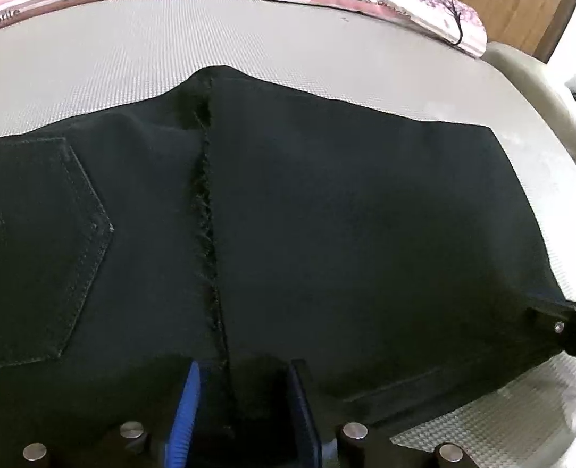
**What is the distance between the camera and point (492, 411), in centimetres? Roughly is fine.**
14 cm

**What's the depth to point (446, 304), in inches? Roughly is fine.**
7 in

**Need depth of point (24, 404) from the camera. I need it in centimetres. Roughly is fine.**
9 cm

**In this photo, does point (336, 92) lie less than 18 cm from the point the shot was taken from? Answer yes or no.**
no

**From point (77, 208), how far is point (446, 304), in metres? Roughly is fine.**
0.20 m

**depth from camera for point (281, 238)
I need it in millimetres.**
158 mm

